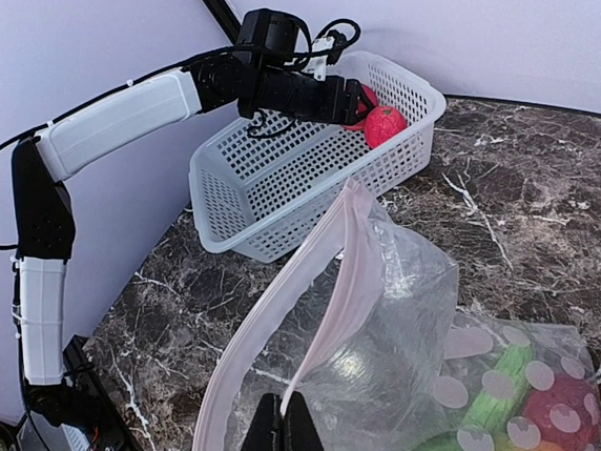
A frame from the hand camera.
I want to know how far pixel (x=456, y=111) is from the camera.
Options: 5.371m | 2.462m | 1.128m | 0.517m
0.517m

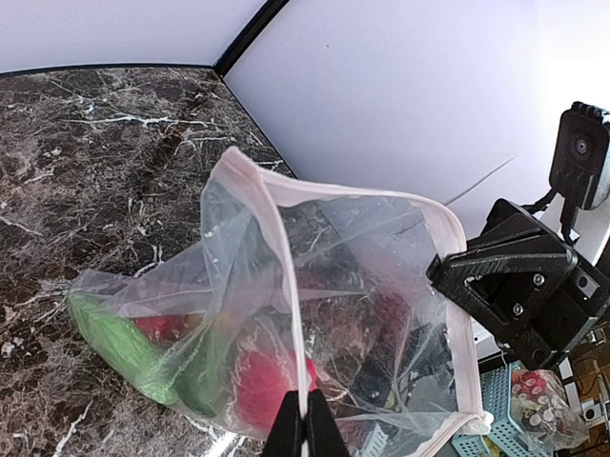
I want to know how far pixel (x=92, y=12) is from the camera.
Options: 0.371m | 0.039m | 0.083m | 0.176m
0.371m

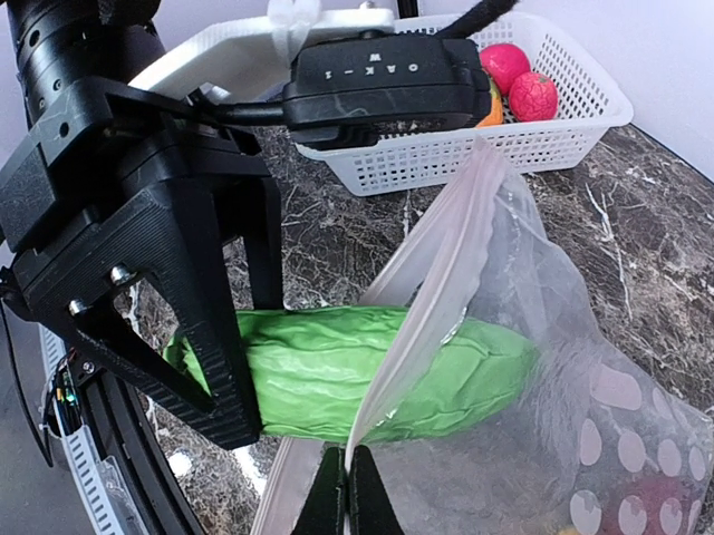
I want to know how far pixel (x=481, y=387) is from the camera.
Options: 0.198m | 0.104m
0.104m

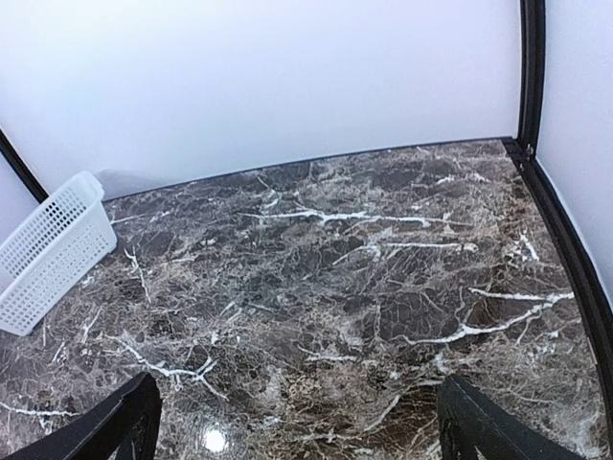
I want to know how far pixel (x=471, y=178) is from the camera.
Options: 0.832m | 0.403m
0.403m

